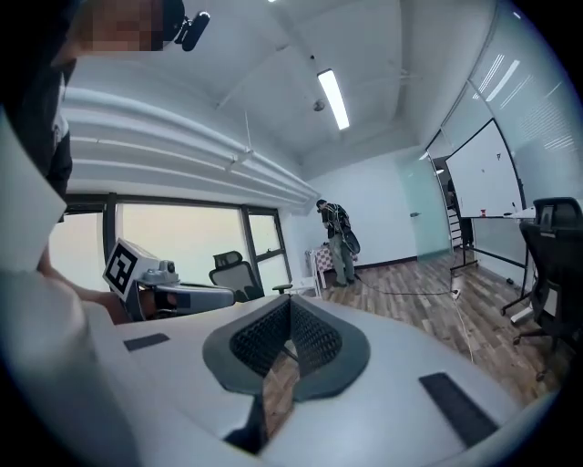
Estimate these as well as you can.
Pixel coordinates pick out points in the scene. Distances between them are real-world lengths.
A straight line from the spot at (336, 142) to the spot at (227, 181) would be 2.93 m long.
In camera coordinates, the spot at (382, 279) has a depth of 2.16 m.
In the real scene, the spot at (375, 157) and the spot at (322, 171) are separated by 1.33 m, point to point.
